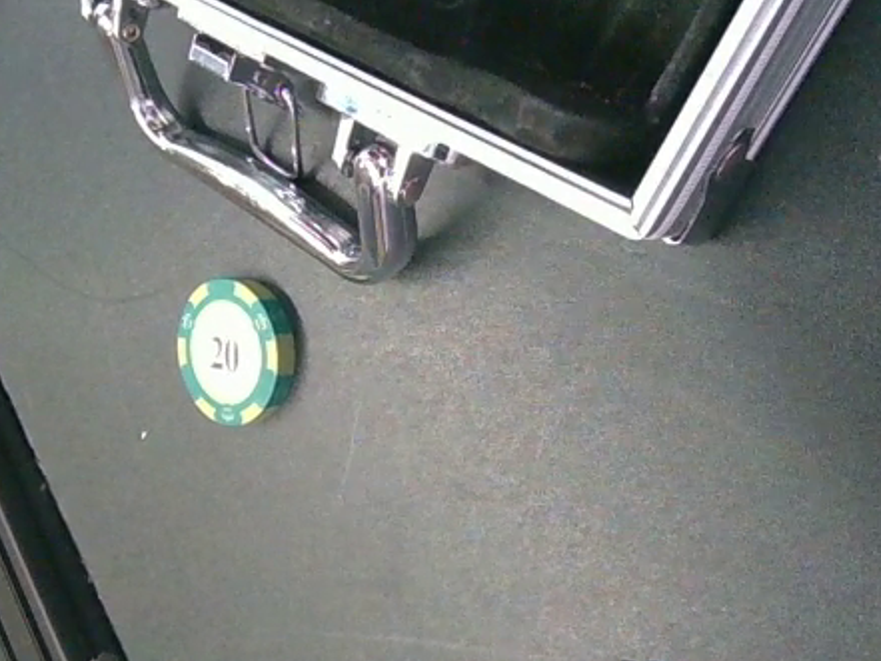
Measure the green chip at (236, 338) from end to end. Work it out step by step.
True size: about 3.9 cm
Edges: (236, 278), (236, 426)
Size in the image = 426 - 278 = 148 px
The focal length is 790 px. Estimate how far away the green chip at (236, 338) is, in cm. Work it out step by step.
Distance from the camera = focal length * true size / size in the image = 790 * 3.9 / 148 = 20.8 cm
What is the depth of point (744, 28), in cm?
10.1
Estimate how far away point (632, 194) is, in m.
0.11
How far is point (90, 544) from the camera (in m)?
0.28
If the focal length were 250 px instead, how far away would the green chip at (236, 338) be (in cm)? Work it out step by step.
Distance from the camera = focal length * true size / size in the image = 250 * 3.9 / 148 = 6.6 cm
